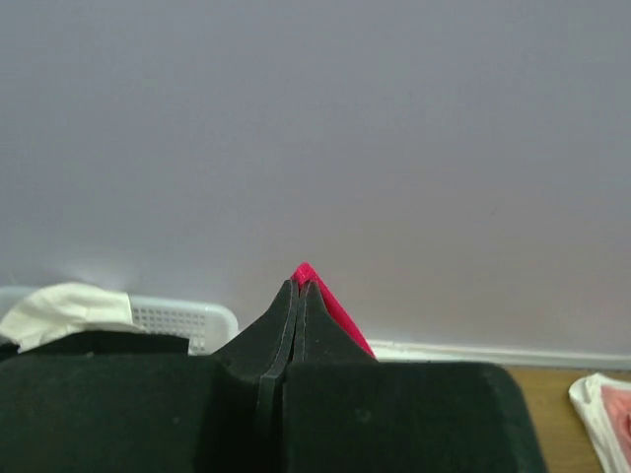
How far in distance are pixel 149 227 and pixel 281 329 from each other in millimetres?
423

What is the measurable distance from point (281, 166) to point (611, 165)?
362 mm

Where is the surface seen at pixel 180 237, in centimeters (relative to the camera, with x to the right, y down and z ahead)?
(-17.2, -0.4, 48.4)

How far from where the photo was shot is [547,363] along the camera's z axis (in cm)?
73.8

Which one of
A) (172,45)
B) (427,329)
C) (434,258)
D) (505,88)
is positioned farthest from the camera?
(427,329)

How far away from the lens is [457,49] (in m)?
0.326

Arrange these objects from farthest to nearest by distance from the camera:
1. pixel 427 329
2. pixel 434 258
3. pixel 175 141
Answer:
pixel 427 329 > pixel 434 258 > pixel 175 141

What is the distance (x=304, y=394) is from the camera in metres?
0.032

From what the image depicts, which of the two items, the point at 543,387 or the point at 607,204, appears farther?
the point at 543,387

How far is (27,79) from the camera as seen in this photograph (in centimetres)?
33.2

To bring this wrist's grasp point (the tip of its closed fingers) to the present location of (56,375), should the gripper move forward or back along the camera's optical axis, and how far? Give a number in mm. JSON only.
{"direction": "back", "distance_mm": 116}

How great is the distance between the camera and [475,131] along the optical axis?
38.5 cm

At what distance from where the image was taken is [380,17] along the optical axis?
307 millimetres

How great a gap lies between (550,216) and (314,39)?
1.178 ft

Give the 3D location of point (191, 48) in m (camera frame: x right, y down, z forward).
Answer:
(-0.105, -0.160, 0.319)

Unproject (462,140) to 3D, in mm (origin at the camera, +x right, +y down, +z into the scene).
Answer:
(148, -103, 392)

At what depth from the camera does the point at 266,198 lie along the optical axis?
440 mm

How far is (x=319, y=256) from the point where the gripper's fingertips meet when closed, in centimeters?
36.9

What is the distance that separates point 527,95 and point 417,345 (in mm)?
473

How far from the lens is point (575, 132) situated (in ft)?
1.277

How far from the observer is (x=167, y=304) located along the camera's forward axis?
0.550 m

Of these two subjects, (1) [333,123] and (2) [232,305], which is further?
(2) [232,305]

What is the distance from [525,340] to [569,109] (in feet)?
1.593

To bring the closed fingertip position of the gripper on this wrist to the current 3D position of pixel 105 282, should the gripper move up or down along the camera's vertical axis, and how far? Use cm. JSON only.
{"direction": "down", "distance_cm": 4.0}

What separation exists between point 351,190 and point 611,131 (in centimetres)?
27.2

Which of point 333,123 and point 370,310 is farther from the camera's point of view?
point 370,310

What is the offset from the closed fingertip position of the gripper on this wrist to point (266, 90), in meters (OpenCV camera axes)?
(-0.040, -0.155, 0.198)
